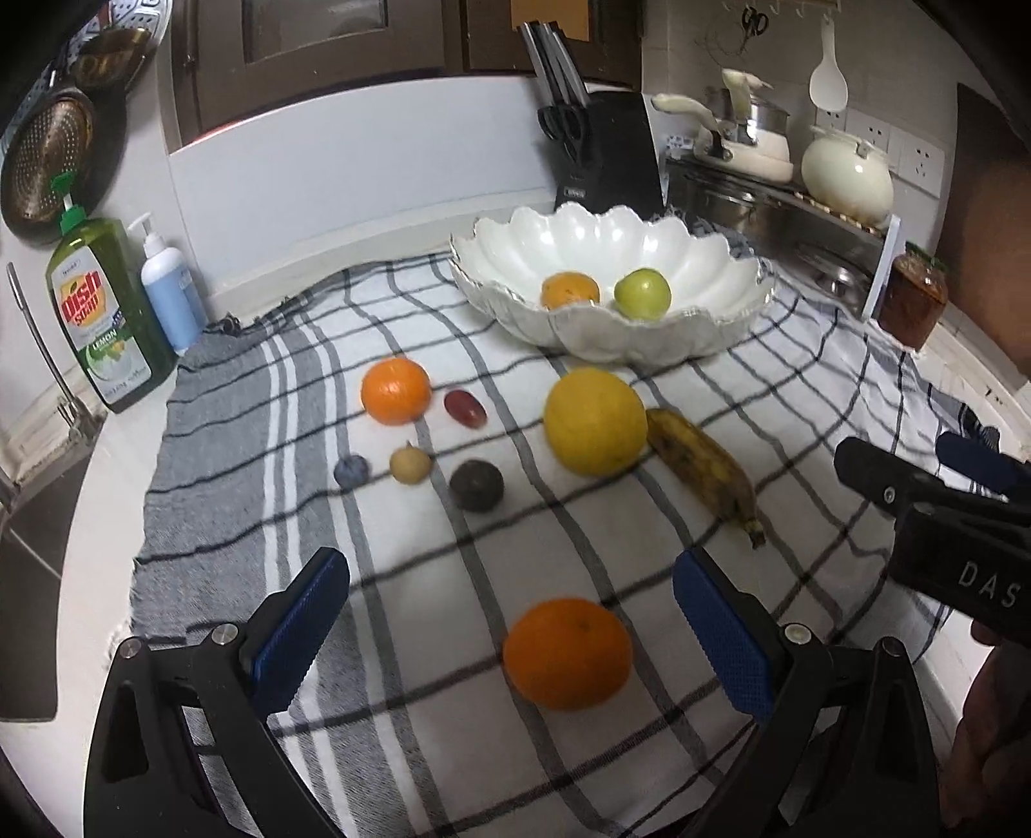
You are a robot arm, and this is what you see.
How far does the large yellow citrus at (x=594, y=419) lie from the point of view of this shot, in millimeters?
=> It's roughly 190 mm from the lens.
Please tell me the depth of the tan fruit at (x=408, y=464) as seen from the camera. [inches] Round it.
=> The depth is 8 in.
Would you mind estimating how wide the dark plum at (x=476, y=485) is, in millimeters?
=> 27 mm or so.
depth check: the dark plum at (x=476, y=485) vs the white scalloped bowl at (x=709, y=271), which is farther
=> The white scalloped bowl, I'd say.
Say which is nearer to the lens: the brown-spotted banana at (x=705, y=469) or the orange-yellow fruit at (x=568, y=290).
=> The brown-spotted banana is closer to the camera.
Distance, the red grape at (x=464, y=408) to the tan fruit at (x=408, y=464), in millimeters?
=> Best guess: 54 mm.
